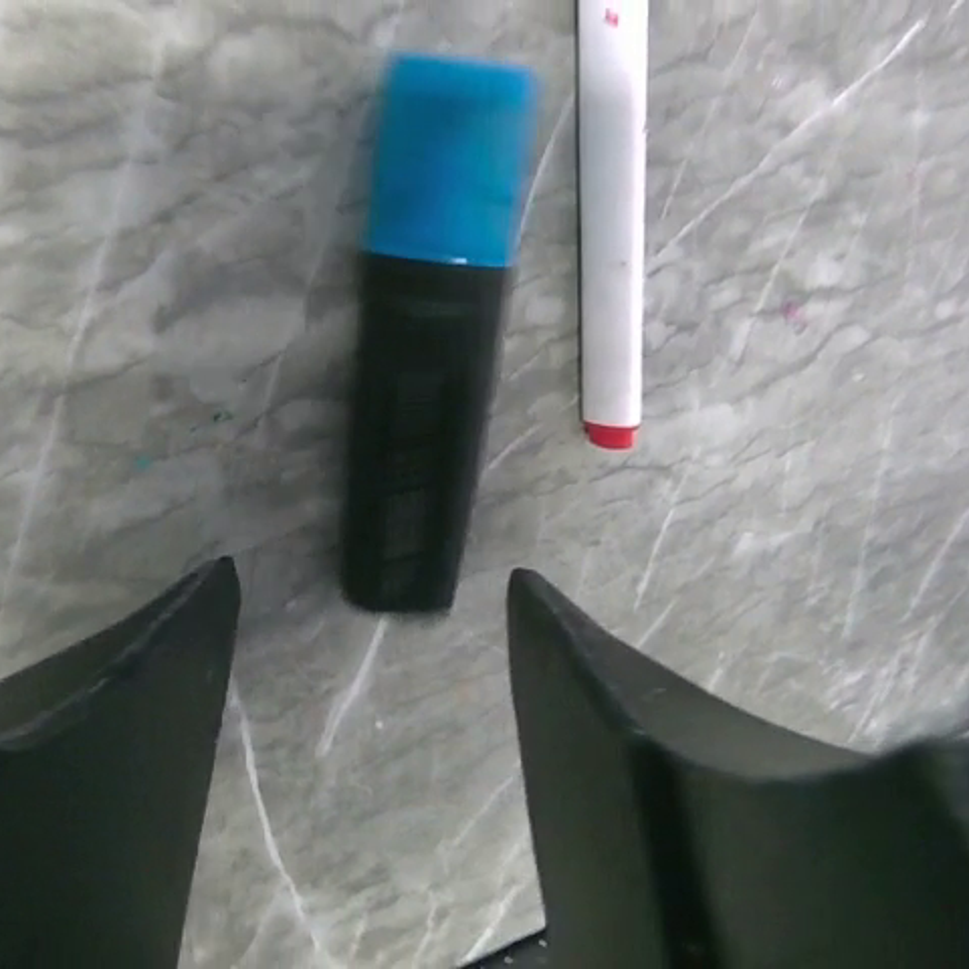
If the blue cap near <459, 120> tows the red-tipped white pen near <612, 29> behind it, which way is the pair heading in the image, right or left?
left
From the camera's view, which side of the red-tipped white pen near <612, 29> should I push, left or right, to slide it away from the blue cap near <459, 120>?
left
